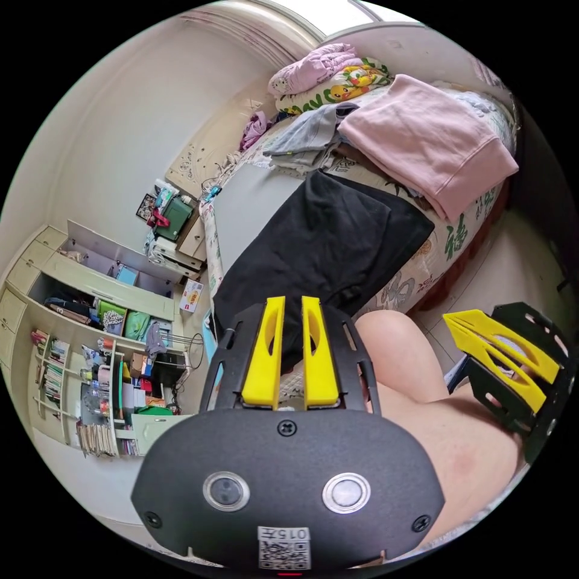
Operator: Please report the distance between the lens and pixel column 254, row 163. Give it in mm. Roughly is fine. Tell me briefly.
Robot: Relative to the camera, pixel column 254, row 163 sits at a depth of 1039 mm.
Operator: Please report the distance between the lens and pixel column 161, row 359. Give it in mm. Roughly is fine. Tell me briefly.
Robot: Relative to the camera, pixel column 161, row 359 sits at a depth of 1435 mm.
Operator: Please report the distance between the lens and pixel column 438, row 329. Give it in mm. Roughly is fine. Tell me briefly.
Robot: Relative to the camera, pixel column 438, row 329 sits at a depth of 551 mm.
